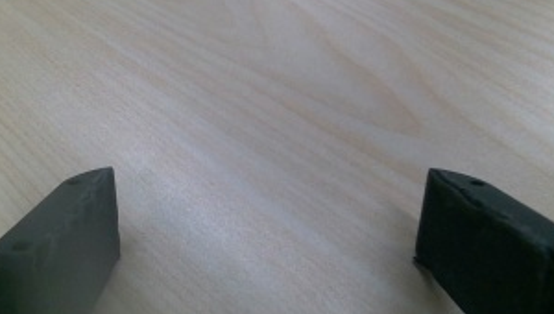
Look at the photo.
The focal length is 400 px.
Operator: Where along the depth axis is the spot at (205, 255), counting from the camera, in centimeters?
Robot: Depth: 10.0cm.
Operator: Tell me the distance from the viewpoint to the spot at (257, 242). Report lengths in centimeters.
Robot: Around 10.4cm.
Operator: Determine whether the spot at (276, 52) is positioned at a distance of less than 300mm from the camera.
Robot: Yes
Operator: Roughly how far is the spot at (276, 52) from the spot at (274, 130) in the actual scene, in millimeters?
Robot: Around 32mm.
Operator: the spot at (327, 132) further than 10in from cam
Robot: No
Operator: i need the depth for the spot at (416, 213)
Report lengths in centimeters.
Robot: I'd say 11.3cm.
